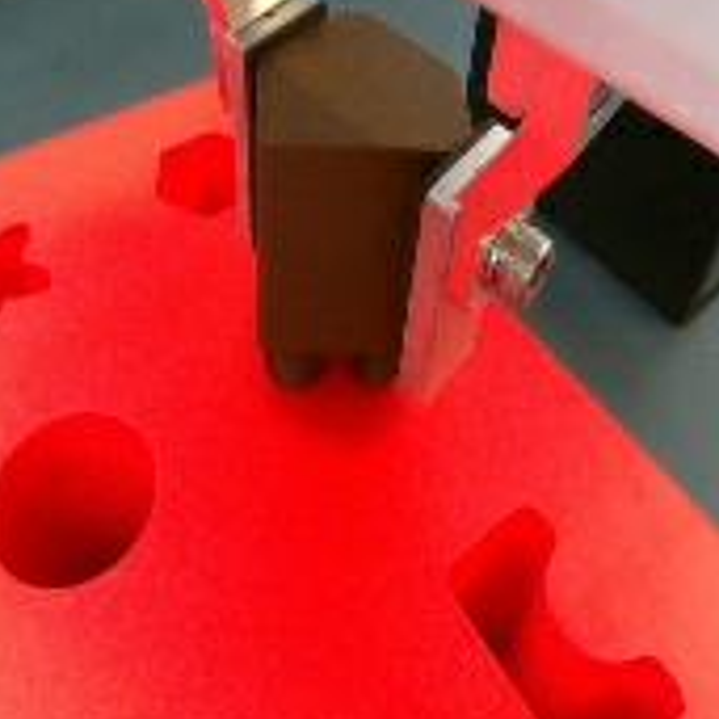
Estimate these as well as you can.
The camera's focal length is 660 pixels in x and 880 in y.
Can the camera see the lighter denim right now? no
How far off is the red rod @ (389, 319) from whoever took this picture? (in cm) This photo doesn't show any red rod.
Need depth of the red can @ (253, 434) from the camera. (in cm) I don't see the red can anywhere in the frame.
